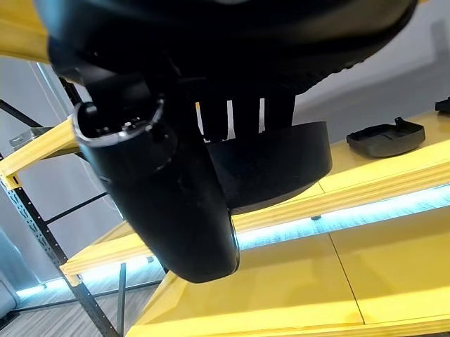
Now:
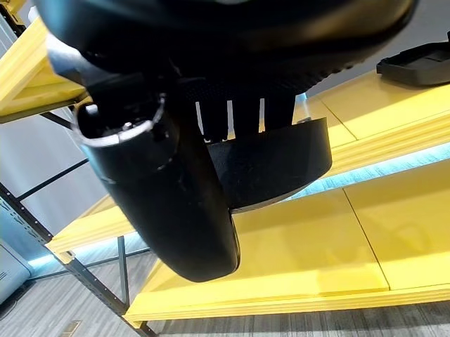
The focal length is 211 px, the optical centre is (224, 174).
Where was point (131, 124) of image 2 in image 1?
on the gripper
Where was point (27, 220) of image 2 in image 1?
[50, 242]
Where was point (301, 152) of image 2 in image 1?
on the gripper
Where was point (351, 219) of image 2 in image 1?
[335, 262]
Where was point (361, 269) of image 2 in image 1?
[340, 306]
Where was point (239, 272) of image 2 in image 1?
[233, 306]
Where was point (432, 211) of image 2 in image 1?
[401, 258]
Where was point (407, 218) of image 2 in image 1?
[381, 263]
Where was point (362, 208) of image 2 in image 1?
[345, 252]
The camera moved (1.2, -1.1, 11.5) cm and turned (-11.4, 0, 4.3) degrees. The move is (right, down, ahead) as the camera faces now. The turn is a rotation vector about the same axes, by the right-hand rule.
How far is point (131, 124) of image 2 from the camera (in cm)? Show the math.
Match in image 1: it moves with the camera, so can't triangulate
Depth by eye: about 5.3 cm
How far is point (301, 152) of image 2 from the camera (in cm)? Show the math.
Match in image 1: it moves with the camera, so can't triangulate
Depth by eye: about 9.0 cm
